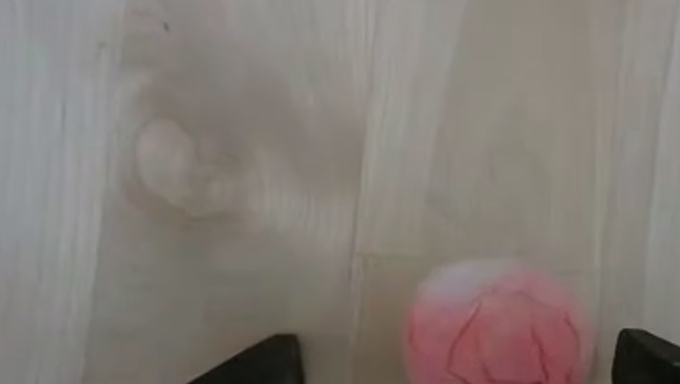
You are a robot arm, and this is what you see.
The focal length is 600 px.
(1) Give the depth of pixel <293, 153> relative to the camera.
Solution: 0.106 metres.
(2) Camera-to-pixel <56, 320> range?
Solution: 0.102 metres.
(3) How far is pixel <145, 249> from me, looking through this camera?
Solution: 0.104 metres.
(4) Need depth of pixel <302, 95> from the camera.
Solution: 0.107 metres.
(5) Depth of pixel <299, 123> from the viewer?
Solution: 0.106 metres.
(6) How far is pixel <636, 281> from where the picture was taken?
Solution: 0.103 metres.
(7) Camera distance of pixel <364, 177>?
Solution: 0.105 metres.
